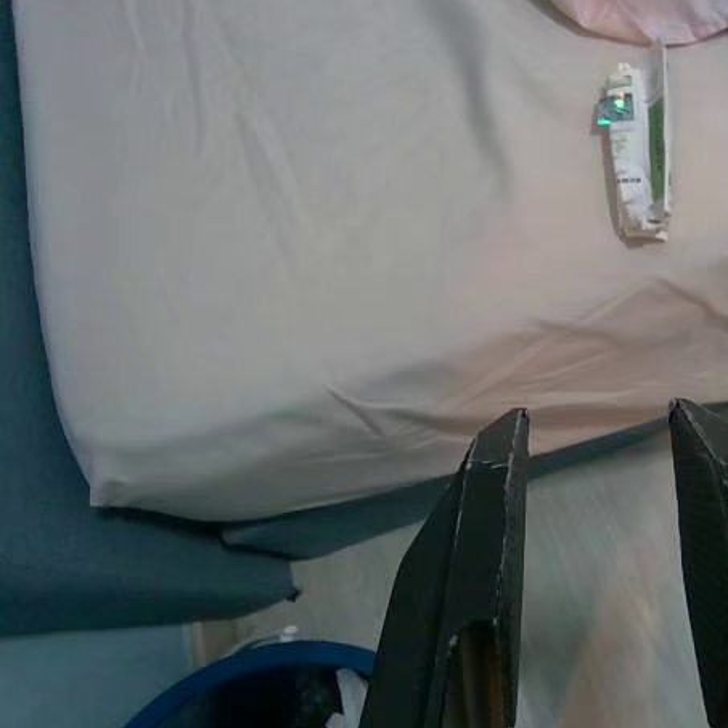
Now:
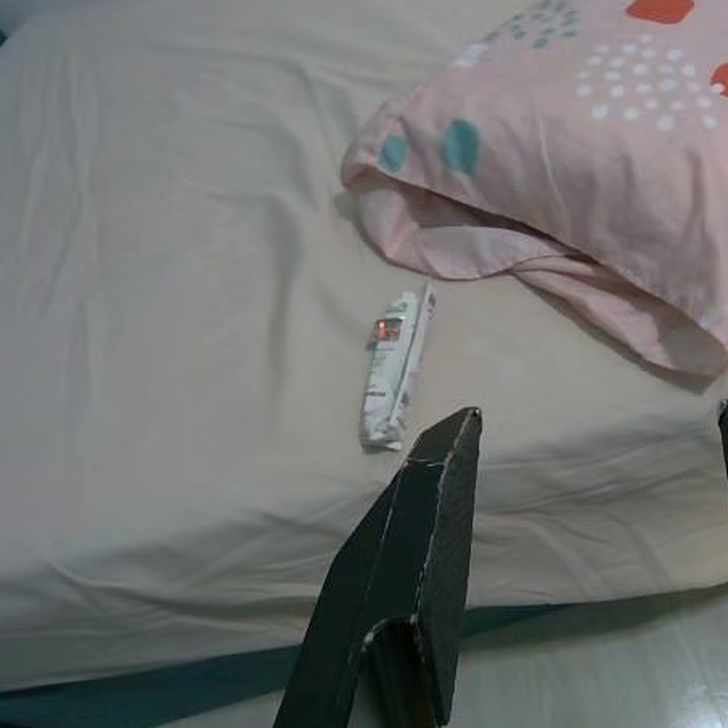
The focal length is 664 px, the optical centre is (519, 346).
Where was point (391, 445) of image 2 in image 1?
[659, 235]
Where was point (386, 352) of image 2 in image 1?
[624, 134]
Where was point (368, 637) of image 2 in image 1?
on the gripper
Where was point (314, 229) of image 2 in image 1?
[480, 1]
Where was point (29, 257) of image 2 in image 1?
[157, 68]
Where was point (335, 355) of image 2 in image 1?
[560, 145]
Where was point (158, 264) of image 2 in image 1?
[310, 61]
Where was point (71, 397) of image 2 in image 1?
[276, 219]
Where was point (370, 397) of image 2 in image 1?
[623, 185]
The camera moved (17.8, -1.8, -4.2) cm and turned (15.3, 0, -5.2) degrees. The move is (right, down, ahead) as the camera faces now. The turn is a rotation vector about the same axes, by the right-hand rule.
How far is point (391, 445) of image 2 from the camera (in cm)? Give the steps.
Same point in image 1: (659, 235)
Lens distortion: small
Without the rotation = (659, 235) rotated by (-15.3, 0, 5.2) degrees = (660, 426)
Parallax in x = 660 - 391 = 269 px
Pixels from centre = 660 - 519 = 141 px
Depth = (focal length * move right - pixels from centre * move ahead) / parallax = (664 * 17.8 - 141 * (-4.2)) / 269 = (11819.2 - (-592.2)) / 269 = 12411.4 / 269 = 46.1 cm
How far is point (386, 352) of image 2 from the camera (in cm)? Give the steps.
Same point in image 1: (624, 134)
Lens distortion: small
Without the rotation = (624, 134) rotated by (-15.3, 0, 5.2) degrees = (629, 328)
Parallax in x = 629 - 386 = 243 px
Pixels from centre = 629 - 519 = 110 px
Depth = (focal length * move right - pixels from centre * move ahead) / parallax = (664 * 17.8 - 110 * (-4.2)) / 243 = (11819.2 - (-462)) / 243 = 12281.2 / 243 = 50.5 cm
